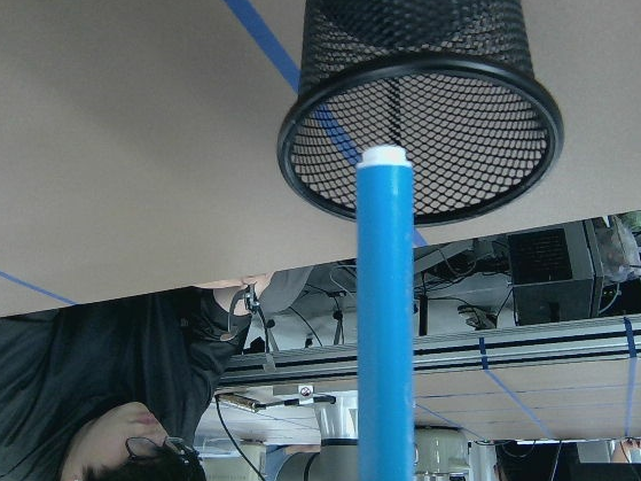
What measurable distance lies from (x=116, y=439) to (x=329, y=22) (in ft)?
2.701

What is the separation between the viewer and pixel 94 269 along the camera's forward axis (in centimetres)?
53.7

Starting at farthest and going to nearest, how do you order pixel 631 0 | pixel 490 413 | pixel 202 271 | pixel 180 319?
pixel 490 413 > pixel 180 319 > pixel 202 271 > pixel 631 0

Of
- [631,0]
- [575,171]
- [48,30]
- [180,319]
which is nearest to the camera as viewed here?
[631,0]

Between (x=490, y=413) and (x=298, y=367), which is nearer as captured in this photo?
(x=298, y=367)

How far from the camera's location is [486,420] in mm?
1628

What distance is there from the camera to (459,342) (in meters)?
1.047

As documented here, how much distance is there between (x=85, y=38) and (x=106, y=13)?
2.3 cm

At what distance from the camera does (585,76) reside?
271 millimetres

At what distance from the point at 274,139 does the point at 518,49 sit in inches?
7.64

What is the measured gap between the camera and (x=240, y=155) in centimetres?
34.8

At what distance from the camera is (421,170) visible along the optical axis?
22.0cm

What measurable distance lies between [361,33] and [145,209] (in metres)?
0.306

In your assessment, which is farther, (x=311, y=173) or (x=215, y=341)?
(x=215, y=341)

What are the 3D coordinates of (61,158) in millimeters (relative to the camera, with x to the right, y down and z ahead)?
(-174, -55, 360)

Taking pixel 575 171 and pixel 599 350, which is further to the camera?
pixel 599 350

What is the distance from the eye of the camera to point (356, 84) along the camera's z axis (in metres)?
0.142

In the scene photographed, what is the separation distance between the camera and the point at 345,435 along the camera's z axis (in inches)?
47.65

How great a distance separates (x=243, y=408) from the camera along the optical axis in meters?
1.260

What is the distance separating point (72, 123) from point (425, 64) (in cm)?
26.1

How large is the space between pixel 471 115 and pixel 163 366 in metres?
0.973

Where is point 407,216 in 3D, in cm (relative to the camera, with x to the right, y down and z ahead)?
(2.1, -0.6, 12.7)

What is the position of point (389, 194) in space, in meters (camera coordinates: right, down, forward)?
(0.016, -0.011, 0.125)
